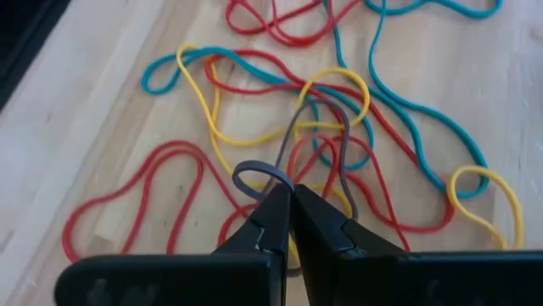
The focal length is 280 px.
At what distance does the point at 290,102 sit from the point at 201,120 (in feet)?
0.161

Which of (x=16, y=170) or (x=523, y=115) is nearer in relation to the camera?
(x=523, y=115)

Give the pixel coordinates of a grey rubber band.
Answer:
[346,127]

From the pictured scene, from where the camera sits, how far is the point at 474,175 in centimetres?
12.5

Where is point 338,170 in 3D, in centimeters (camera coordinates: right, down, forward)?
(3.3, 0.9, 13.3)

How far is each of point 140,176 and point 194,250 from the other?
4.9 cm

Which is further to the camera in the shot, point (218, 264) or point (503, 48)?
point (503, 48)

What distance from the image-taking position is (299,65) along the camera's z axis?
0.153m

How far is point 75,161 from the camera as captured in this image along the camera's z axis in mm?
152

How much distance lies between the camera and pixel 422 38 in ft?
0.489

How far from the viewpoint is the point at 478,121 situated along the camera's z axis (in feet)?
0.433

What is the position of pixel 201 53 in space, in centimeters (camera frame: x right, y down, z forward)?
(-3.9, -5.5, 15.7)

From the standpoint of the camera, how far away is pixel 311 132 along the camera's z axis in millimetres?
140

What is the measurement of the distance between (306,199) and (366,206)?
4.9 centimetres

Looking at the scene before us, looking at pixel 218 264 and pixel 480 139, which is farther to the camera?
pixel 480 139

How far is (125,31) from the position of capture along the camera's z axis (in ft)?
0.578

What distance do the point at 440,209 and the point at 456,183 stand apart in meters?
0.015

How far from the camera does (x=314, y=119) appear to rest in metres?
0.142
